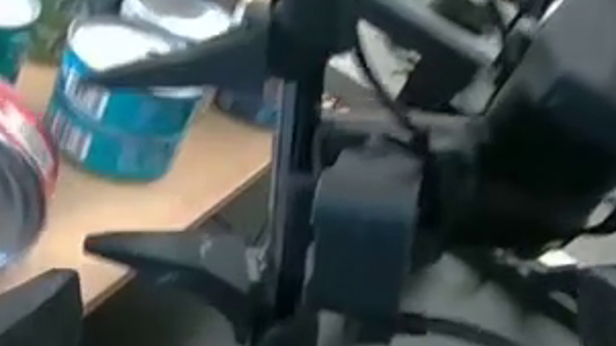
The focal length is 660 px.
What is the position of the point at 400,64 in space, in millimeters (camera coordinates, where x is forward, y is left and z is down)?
(1213, -164, -196)

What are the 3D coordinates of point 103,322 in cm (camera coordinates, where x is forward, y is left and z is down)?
(49.9, 15.8, 11.5)

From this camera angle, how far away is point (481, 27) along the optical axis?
1.156 m

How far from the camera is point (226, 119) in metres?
0.508

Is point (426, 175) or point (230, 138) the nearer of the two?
point (426, 175)

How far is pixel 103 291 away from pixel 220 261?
2.68 inches

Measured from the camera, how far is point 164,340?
511mm

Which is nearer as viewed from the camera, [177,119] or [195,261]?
[195,261]

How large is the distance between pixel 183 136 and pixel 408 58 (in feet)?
2.871

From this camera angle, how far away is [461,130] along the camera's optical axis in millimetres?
280

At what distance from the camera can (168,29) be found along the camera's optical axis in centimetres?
42.2

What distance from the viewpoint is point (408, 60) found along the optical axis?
120.8 cm

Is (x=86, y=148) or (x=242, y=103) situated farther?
(x=242, y=103)

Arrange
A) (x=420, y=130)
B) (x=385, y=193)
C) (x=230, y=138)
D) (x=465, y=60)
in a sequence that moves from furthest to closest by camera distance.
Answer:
(x=465, y=60), (x=230, y=138), (x=420, y=130), (x=385, y=193)

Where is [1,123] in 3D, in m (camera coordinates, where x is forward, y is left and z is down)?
(0.245, 0.117, -0.019)

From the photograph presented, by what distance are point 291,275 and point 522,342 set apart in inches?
21.86

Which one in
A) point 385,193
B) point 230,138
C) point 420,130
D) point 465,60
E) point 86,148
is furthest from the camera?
point 465,60

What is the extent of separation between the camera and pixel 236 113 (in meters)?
0.515

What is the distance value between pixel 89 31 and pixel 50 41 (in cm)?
7.6

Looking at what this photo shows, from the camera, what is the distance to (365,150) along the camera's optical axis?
26.2cm

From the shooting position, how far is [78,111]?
35.9 centimetres

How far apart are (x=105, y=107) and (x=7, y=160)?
11.1cm

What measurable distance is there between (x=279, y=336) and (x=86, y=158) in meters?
0.169
